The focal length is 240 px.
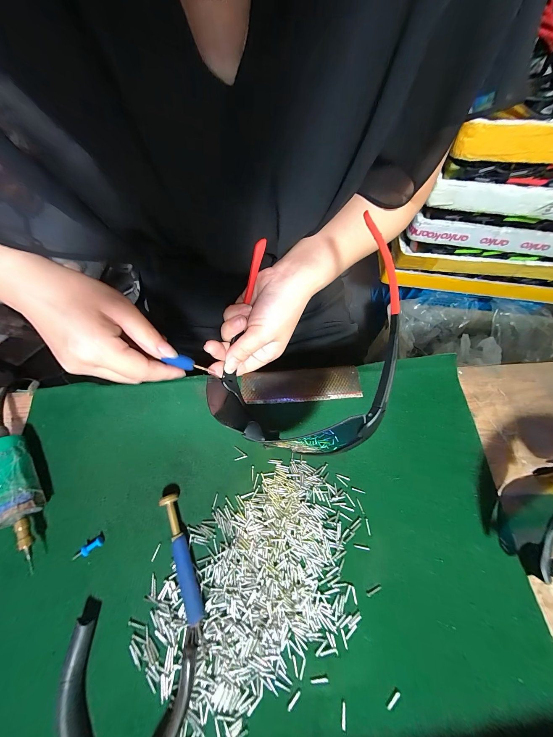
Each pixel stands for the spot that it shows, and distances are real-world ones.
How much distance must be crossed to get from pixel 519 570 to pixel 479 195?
0.603 meters

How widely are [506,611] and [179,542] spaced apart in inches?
9.90

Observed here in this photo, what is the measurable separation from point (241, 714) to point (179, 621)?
6.6 cm

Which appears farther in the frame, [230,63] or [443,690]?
[443,690]

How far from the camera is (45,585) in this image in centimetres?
18.4

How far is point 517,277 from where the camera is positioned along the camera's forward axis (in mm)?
684

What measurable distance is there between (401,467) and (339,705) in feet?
0.539

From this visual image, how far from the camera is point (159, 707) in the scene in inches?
6.30

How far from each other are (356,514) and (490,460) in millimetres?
138

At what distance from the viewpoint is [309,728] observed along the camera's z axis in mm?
159

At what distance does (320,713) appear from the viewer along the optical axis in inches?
6.37

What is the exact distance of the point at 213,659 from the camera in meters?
0.169

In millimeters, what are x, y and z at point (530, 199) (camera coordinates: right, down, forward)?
(476, -317, 457)

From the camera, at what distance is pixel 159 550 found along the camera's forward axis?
0.631 feet

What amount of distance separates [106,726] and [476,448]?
34.5cm

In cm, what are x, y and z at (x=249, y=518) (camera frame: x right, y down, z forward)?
(-2.2, 12.4, 20.1)

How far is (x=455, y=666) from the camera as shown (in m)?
0.173

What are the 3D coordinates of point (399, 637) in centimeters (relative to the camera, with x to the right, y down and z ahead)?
(9.0, 19.7, 17.8)

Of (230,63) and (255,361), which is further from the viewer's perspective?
(255,361)

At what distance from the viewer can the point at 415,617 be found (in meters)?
0.184

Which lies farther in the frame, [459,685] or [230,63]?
[459,685]
